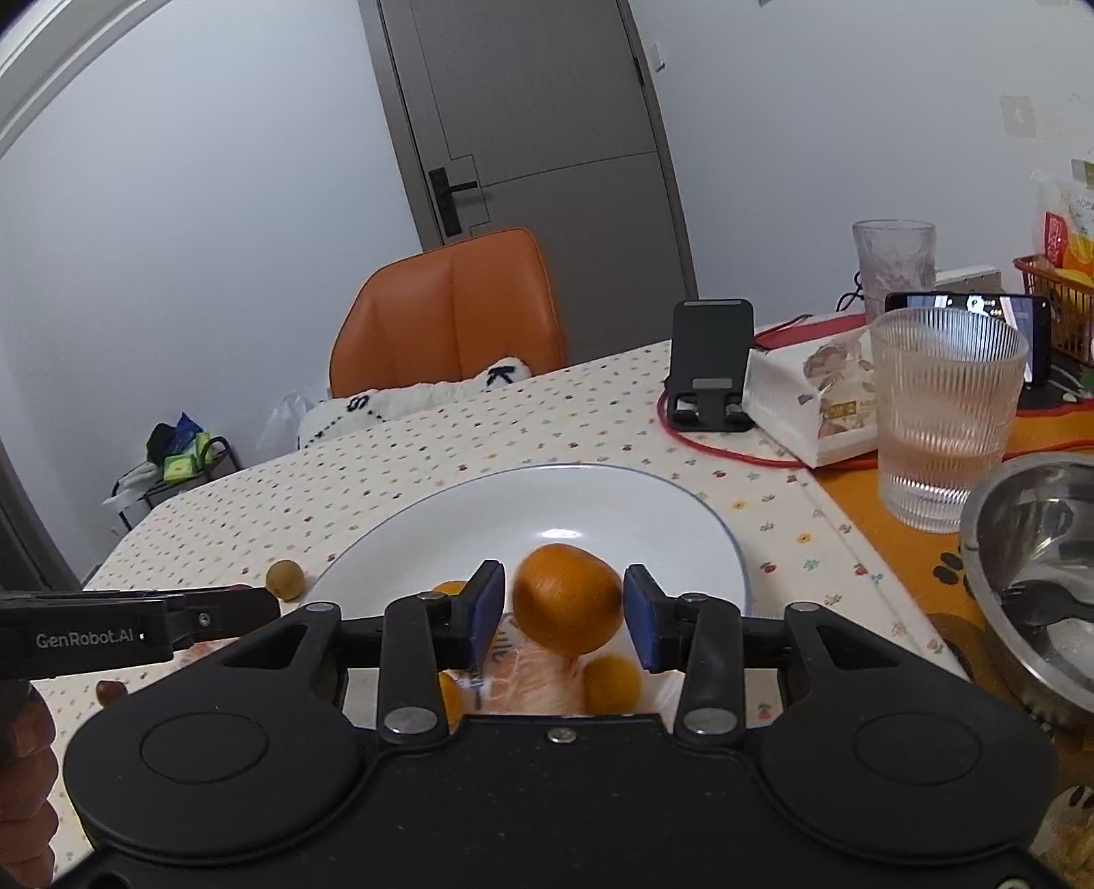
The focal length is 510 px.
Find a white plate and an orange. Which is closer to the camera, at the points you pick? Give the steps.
White plate: at (621, 513), depth ≈ 25.6 cm
Orange: at (567, 597), depth ≈ 13.0 cm
Compare the depths: 13.0 < 25.6
Answer: orange
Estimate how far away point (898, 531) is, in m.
0.224
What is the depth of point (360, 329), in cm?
86.6
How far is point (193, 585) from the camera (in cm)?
33.9
